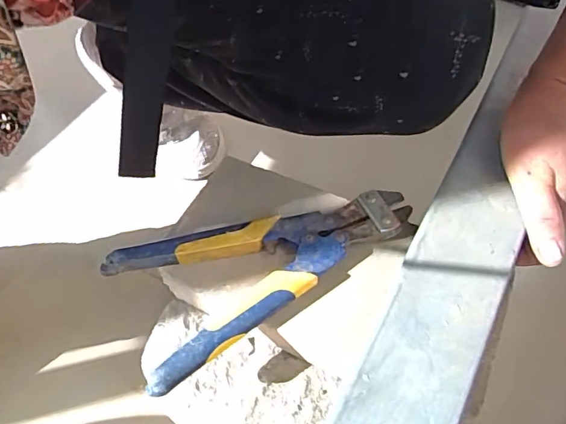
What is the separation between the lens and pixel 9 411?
1.521 ft

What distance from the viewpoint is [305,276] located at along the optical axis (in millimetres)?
309

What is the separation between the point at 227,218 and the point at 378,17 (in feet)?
0.56

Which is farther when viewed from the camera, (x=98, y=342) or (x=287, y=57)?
(x=98, y=342)

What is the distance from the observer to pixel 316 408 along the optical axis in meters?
0.31

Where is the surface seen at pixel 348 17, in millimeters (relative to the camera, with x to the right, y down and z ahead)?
(37, -110, 276)

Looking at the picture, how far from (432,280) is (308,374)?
0.349 ft

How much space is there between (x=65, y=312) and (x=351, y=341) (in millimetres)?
329

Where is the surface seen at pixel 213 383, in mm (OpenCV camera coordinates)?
(-46, 113, 320)

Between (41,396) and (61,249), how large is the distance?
0.504 feet

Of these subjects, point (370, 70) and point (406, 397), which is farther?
point (370, 70)

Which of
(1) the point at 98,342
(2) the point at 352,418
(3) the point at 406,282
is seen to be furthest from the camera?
(1) the point at 98,342

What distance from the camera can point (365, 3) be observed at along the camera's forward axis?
0.890 feet

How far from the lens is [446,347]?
0.832 ft

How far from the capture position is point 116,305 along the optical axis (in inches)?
20.17

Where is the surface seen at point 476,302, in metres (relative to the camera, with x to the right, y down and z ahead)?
(0.106, 0.050, 0.266)

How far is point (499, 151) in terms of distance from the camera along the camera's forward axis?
1.034 ft

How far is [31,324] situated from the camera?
50.3 cm

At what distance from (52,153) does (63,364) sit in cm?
26.3

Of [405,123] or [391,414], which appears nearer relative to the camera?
[391,414]

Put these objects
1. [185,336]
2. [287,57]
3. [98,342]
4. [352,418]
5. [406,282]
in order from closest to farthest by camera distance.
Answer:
[352,418] < [406,282] < [287,57] < [185,336] < [98,342]

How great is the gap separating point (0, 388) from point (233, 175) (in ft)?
1.06

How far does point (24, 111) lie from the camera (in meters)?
0.35
